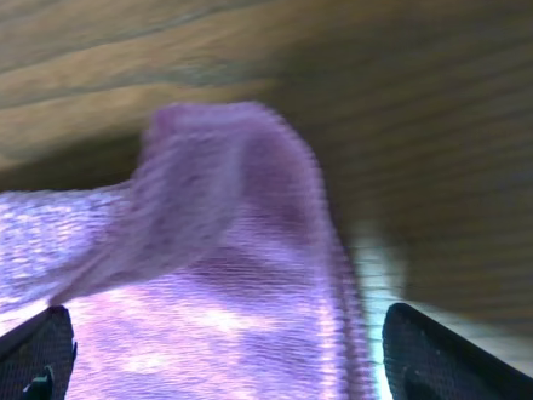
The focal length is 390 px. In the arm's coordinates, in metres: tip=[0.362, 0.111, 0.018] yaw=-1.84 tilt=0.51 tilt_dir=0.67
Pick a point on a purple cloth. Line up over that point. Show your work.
Purple cloth: at (190, 261)
Spot straight below the gripper: (257, 296)
Gap right in the picture ≈ -0.023 m
Gap up in the picture ≈ 0.008 m
Picture right, in the arm's axes = (cos(yaw), sin(yaw)) = (cos(-1.84), sin(-1.84)) = (-0.266, -0.964)
Picture up, in the arm's axes = (-sin(yaw), cos(yaw)) = (0.964, -0.266)
Move = gap right × picture right + gap up × picture up = -0.023 × (-0.266, -0.964) + 0.008 × (0.964, -0.266) = (0.014, 0.020) m
Target = tip + move = (0.362, 0.111) + (0.014, 0.020) = (0.376, 0.131) m
Length of the move = √(0.014² + 0.020²) = 0.024 m
Lined up before the move (within 0.02 m)? 0.024 ≥ 0.02, so no
